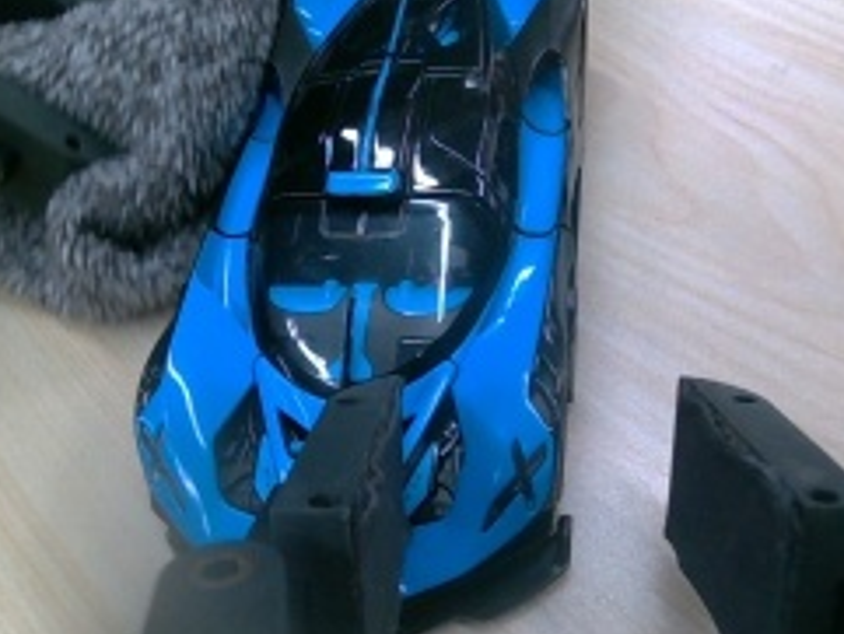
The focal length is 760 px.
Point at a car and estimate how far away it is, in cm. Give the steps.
Position in the image: (386, 260)
Edges: (187, 288), (575, 302)
Size in the image = √((575 − 187)² + (302 − 288)²) = 388 px
Actual size ≈ 6.4 cm
Depth = focal length × actual size ÷ size in the image = 760 × 6.4 ÷ 388 = 12.5 cm
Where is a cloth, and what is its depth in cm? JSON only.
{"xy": [145, 61], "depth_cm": 13.8}
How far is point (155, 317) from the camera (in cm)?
15.7
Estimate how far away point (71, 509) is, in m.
0.138
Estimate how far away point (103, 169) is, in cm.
14.0
